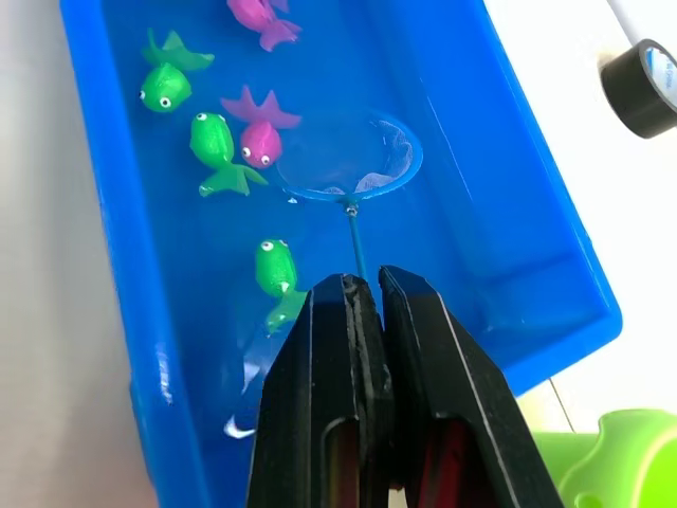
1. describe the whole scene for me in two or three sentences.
a blue plastic tub holds several green and pink toy fish along with a small blue hand net. a black gripper reaches in from the bottom of the view. outside the tub there's a roll of black tape on a white surface and part of a bright green plastic object.
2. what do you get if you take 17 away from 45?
45 minus 17 is 28.
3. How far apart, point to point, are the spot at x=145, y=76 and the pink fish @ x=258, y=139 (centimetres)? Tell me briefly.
Looks like 5.6 centimeters.
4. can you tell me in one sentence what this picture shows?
a black gripper reaches over a blue tub holding green and pink toy fish and a small blue net.
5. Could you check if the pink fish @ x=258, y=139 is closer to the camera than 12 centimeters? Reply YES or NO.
NO
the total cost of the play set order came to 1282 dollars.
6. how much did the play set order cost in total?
it cost 1282 dollars.
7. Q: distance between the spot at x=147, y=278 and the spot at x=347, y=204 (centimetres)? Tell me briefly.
~7.8 centimeters
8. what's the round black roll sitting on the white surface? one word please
tape
